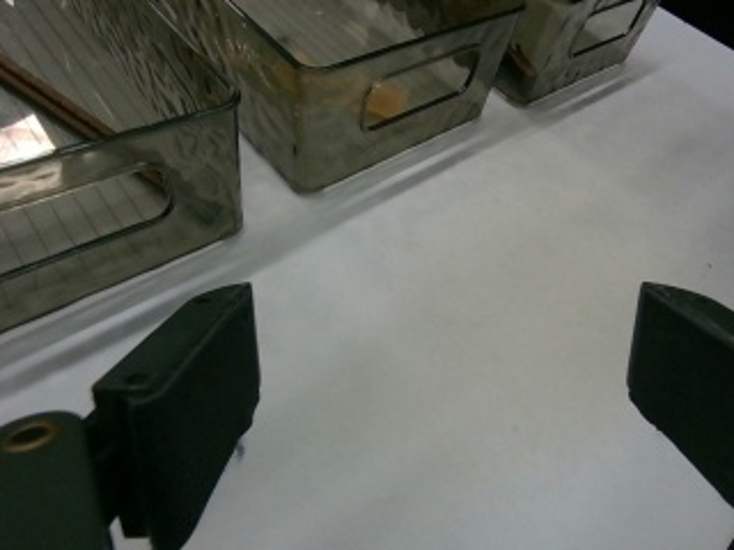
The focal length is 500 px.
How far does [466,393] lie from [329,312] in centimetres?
7.1

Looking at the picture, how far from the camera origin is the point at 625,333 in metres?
0.243

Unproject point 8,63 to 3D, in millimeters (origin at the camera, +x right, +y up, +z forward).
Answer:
(-195, 116, 286)

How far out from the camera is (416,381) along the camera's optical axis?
0.706 ft

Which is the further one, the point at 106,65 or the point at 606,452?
the point at 106,65

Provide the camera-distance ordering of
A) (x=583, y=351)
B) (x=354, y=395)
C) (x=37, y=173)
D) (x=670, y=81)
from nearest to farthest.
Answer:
(x=37, y=173) < (x=354, y=395) < (x=583, y=351) < (x=670, y=81)

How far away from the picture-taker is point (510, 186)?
298 mm

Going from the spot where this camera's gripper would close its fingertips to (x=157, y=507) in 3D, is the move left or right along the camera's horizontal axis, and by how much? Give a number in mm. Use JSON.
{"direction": "left", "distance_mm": 46}

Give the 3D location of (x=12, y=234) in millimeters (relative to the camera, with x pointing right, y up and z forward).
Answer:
(-156, 18, 232)

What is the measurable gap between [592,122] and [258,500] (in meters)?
0.327

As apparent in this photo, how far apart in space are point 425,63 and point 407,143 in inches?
2.10

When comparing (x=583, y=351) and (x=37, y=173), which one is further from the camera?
(x=583, y=351)

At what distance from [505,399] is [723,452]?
5.75 inches

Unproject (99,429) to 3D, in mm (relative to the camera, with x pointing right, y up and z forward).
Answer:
(-34, -20, 66)

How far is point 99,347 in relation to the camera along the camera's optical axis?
20.8 cm

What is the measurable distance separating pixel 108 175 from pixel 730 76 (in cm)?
50.4

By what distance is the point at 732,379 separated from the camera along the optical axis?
0.225 feet

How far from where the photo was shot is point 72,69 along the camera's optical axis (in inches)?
11.92

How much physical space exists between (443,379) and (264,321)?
8.3cm

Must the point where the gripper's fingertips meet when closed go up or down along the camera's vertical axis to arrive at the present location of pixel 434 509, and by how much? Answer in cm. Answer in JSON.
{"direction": "down", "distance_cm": 8.1}

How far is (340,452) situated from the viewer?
194 mm

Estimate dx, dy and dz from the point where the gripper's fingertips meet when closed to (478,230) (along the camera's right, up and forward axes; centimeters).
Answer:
(4.4, 3.2, 16.1)

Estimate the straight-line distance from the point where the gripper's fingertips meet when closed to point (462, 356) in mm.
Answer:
119

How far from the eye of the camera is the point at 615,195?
1.004 ft

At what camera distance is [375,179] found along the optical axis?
0.286 m

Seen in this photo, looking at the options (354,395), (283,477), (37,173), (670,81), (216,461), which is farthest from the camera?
(670,81)

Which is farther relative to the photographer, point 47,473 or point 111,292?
point 111,292
